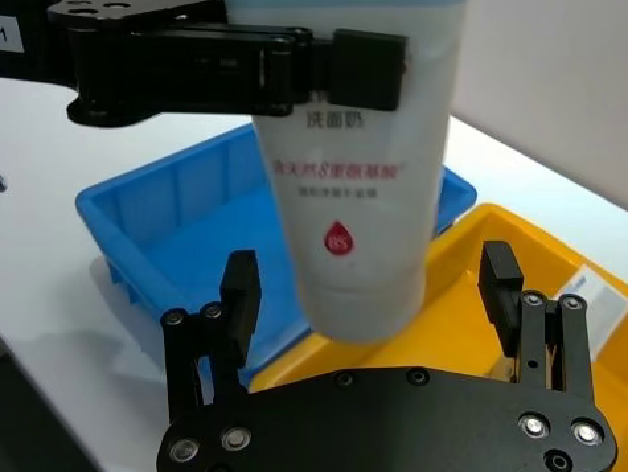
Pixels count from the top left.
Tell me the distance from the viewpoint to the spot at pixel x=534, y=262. 36.7 centimeters
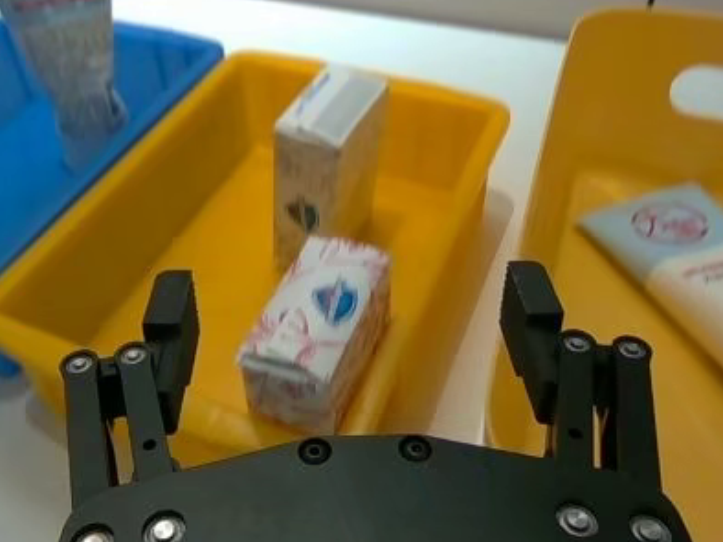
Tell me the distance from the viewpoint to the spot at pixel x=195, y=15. 60.6 centimeters
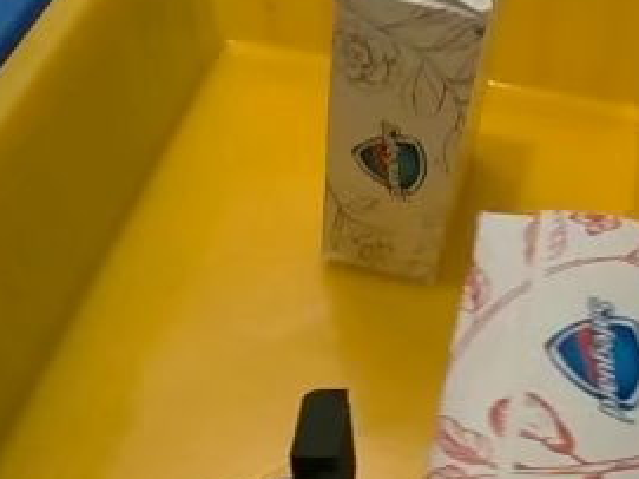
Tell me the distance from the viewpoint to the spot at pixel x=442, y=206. 24.8 centimeters
